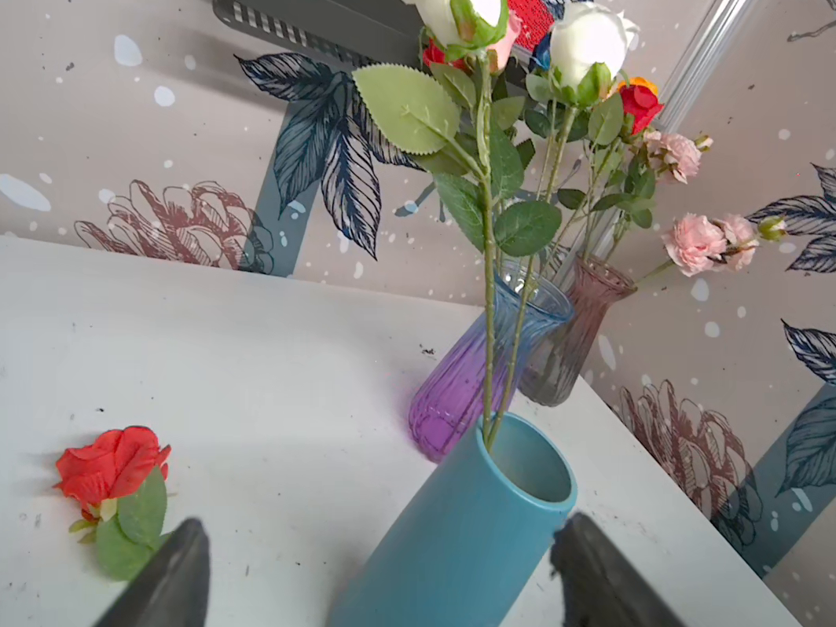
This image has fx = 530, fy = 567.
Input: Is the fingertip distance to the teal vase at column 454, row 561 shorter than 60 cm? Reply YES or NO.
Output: YES.
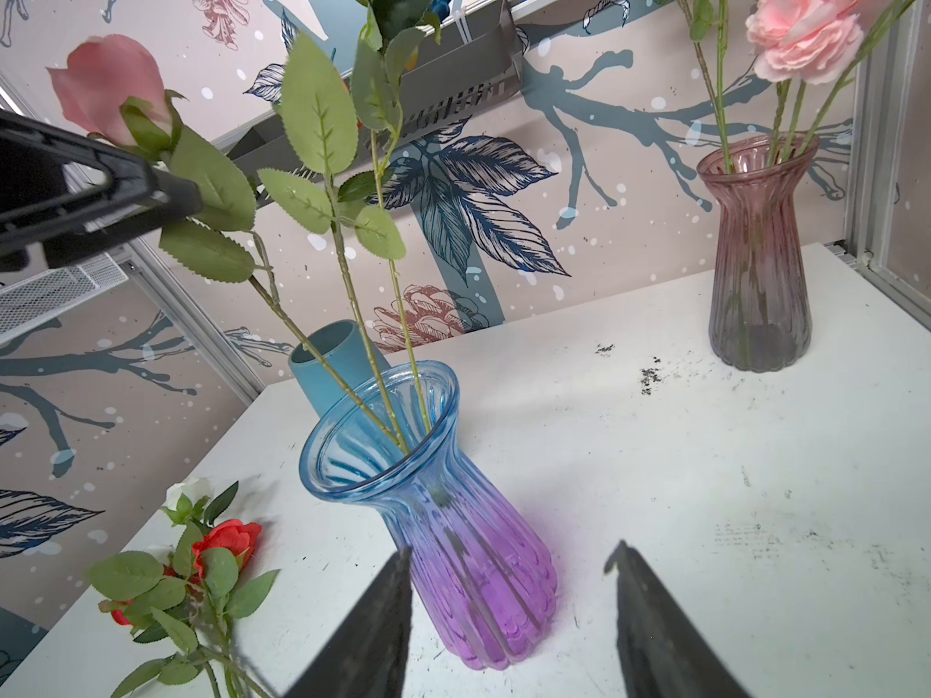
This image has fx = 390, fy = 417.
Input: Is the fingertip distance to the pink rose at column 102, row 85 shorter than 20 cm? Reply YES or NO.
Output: NO.
